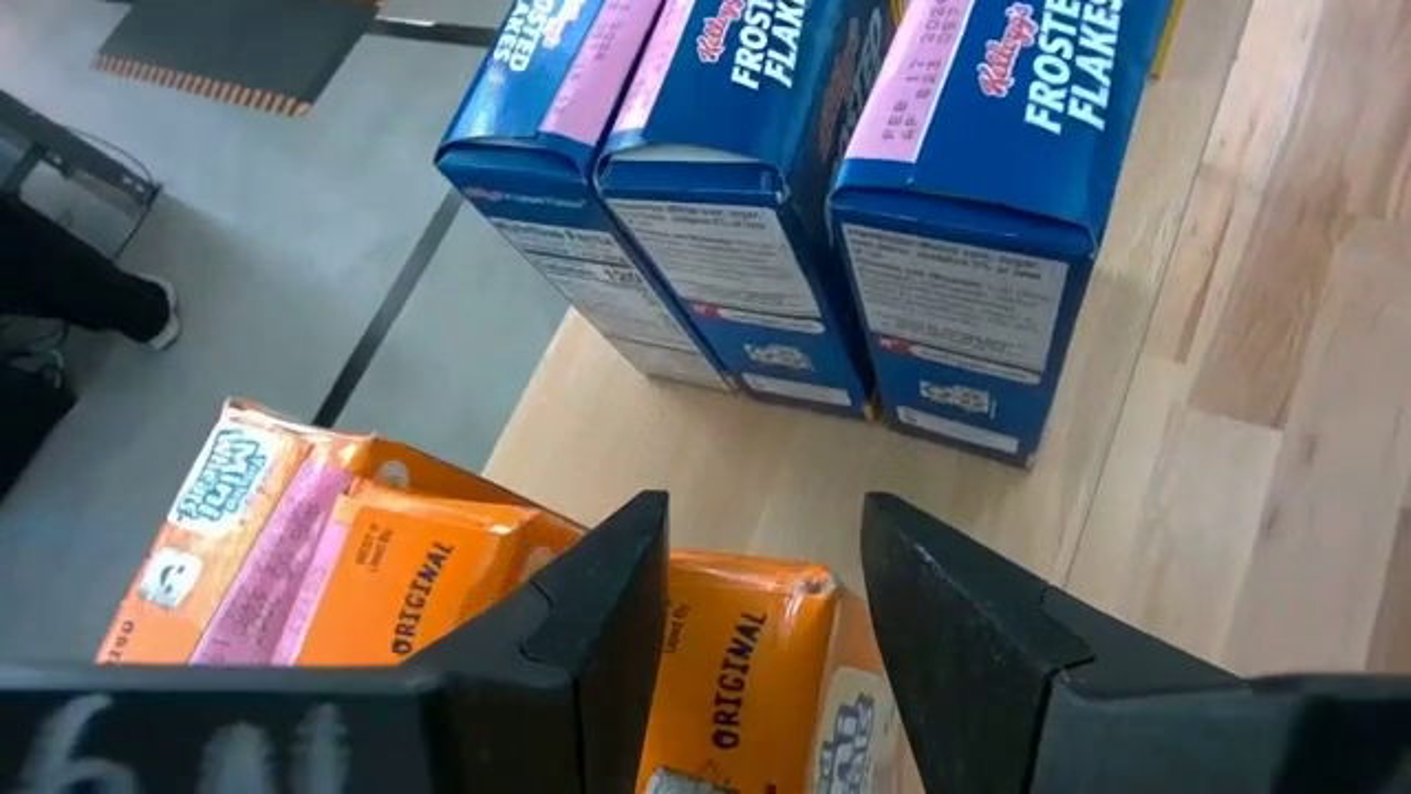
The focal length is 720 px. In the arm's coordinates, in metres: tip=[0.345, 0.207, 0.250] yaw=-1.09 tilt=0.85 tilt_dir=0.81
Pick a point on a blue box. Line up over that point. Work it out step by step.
Blue box: at (525, 131)
Going straight down, the gripper lands at: (928, 667)
Error right in the image ≈ -0.044 m
Error up in the image ≈ 0.082 m
Image right, in the arm's axes = (cos(yaw), sin(yaw)) = (cos(-1.09), sin(-1.09)) = (0.462, -0.887)
Image up, in the arm's axes = (-sin(yaw), cos(yaw)) = (0.887, 0.462)
Move = error right · image right + error up · image up = -0.044 · (0.462, -0.887) + 0.082 · (0.887, 0.462) = (0.052, 0.077) m
Target = tip + move = (0.345, 0.207) + (0.052, 0.077) = (0.397, 0.284) m
Distance to move = √(0.052² + 0.077²) = 0.093 m
Lined up before moving (within 0.02 m)? 0.093 ≥ 0.02, so no
